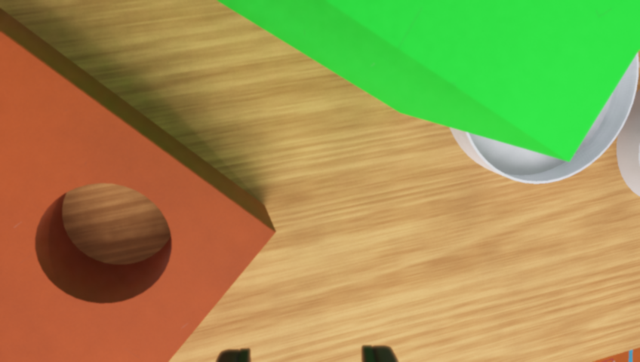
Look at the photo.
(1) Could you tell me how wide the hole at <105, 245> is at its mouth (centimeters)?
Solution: 5.5 cm
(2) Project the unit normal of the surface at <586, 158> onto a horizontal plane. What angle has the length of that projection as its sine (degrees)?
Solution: 89°
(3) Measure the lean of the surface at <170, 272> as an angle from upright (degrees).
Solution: 90°
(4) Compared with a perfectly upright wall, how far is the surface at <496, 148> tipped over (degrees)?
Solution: 90°
